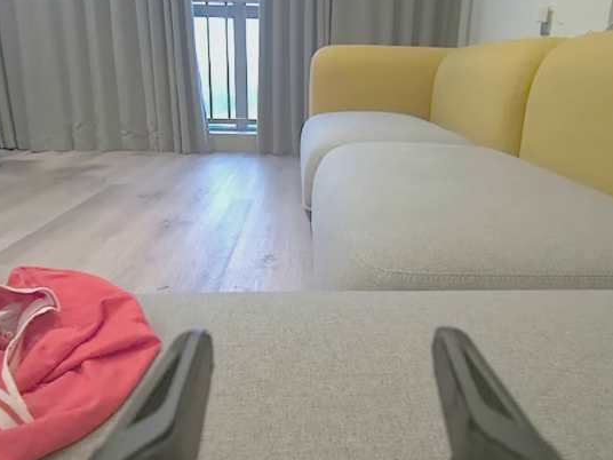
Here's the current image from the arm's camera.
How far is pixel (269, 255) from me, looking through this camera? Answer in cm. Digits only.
180.7
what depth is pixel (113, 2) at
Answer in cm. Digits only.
366.6
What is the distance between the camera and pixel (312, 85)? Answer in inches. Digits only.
117.0
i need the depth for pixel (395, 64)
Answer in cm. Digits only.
284.7
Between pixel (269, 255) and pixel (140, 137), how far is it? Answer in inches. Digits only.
94.0
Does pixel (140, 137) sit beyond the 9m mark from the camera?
nope
